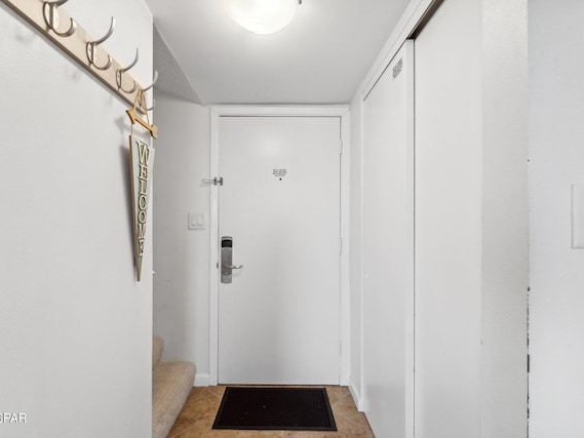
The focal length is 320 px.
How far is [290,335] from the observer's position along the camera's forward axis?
2.50 m

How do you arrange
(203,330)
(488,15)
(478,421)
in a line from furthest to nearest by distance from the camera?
(203,330) > (478,421) > (488,15)

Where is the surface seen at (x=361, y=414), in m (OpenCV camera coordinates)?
(0.45, 1.29, 2.12)

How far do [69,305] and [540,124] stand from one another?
1.18 meters

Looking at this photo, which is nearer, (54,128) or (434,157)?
(54,128)

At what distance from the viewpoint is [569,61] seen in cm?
70

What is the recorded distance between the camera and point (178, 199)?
97.4 inches

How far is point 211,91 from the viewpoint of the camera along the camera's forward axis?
226 centimetres

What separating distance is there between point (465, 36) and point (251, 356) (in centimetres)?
236

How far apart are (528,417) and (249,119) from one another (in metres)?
2.33

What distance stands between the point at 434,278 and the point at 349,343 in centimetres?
144

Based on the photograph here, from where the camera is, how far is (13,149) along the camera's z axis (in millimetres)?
613

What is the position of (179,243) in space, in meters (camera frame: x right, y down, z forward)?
(-0.88, 0.19, 2.47)

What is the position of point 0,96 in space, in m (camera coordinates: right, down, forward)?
(-0.55, -0.23, 0.58)

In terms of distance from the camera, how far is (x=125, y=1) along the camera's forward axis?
3.73ft

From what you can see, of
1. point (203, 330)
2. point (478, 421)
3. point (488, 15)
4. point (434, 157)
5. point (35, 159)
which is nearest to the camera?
point (35, 159)

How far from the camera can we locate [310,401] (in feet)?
7.41

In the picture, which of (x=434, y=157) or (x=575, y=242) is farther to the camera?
(x=434, y=157)

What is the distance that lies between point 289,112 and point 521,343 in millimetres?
2175

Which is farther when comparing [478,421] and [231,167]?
[231,167]

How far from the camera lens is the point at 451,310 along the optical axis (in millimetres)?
1125

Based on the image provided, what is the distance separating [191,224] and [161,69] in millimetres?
1099

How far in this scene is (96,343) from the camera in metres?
0.94
